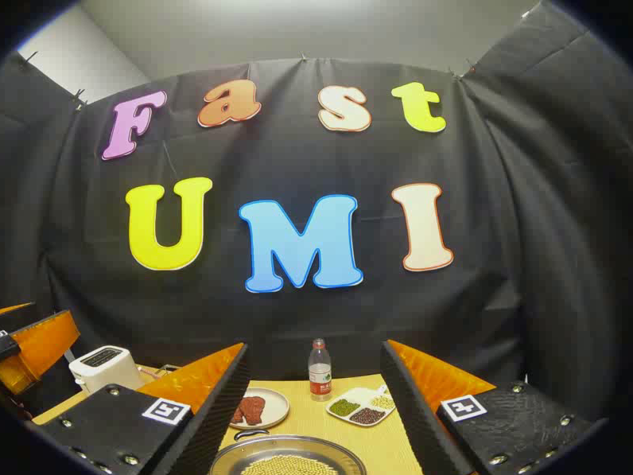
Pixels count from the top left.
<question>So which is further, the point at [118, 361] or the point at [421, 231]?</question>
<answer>The point at [421, 231] is more distant.</answer>
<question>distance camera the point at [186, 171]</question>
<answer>Approximately 74.0 cm.</answer>
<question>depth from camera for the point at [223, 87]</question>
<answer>Looks like 78.5 cm.</answer>
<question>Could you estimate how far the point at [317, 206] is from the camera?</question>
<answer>Close to 75.7 cm.</answer>
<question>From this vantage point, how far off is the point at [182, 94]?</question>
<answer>About 76.9 cm.</answer>
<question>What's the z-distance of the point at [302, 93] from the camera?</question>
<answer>The camera is 79.8 cm from the point at [302, 93].</answer>
